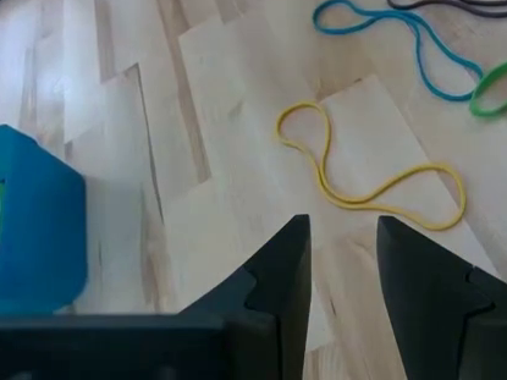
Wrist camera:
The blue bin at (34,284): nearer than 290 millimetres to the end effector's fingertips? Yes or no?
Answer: yes
